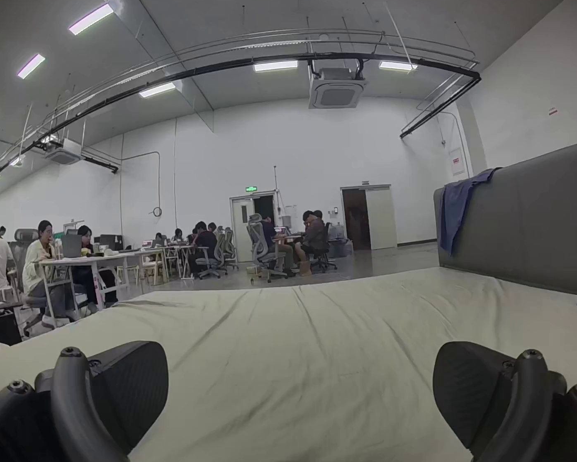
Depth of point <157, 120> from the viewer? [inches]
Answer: About 286.3 inches.
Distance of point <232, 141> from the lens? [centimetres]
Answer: About 740.3 centimetres.
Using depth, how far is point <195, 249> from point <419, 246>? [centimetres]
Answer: About 638.5 centimetres.
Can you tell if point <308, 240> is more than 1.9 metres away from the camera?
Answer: Yes.
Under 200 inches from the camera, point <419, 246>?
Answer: No.
